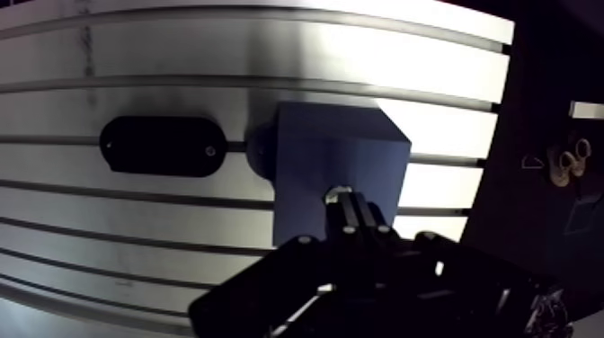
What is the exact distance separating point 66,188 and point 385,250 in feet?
0.963

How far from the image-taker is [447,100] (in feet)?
0.813

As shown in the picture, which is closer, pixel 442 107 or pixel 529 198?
pixel 442 107

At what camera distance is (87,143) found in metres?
0.258

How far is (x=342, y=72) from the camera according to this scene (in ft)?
0.764

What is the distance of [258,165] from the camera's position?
0.251m

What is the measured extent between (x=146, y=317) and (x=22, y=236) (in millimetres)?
176

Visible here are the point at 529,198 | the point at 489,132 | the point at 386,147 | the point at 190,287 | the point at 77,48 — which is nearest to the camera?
the point at 386,147

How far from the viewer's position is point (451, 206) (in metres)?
0.283

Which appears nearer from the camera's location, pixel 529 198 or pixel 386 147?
pixel 386 147

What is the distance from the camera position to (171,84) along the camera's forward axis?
240 mm

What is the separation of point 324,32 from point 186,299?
0.939 ft

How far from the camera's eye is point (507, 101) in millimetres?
1208

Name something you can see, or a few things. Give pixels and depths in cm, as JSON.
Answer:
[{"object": "table", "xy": [448, 135], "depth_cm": 25.4}, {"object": "blue block", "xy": [310, 153], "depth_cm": 18.4}]

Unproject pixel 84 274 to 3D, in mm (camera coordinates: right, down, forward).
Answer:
(-226, 113, 321)

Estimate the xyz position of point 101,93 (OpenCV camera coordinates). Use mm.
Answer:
(-147, -62, 236)

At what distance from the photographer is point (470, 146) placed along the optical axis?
0.258 m

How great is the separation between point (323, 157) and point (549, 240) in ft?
6.809
